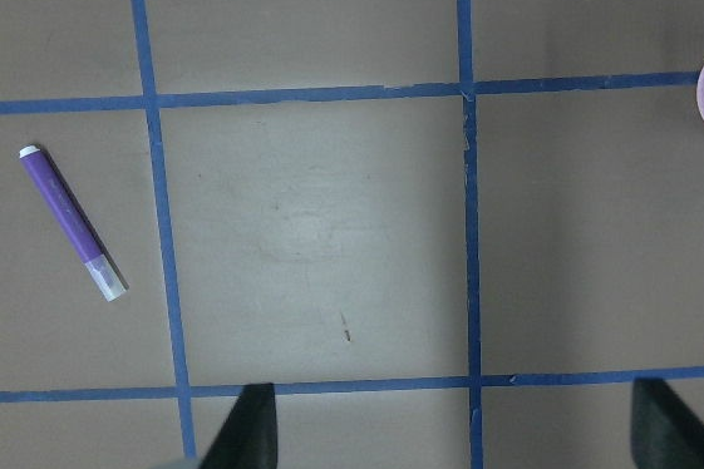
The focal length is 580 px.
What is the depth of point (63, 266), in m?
0.46
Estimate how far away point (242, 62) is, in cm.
43.5
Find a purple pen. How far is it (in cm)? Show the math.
Location: (40, 169)
Edges: (26, 147), (117, 296)
Size in the image = sqrt((117 - 26)**2 + (296 - 147)**2) = 175 px
Physical size ~ 13.4 cm
Depth = focal length * physical size / size in the image = 580 * 13.4 / 175 = 44.4 cm
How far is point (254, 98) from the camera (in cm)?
43.9
